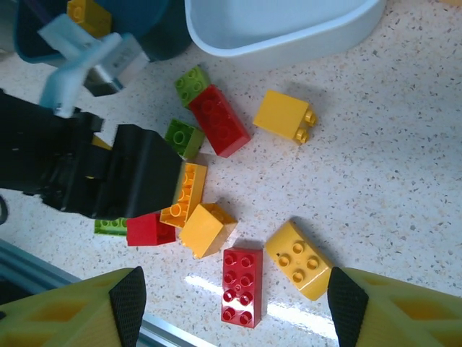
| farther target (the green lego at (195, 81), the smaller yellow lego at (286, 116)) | The green lego. |
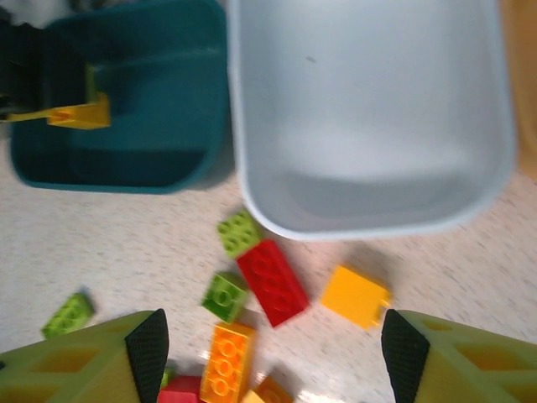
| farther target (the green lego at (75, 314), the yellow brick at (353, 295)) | The green lego. |
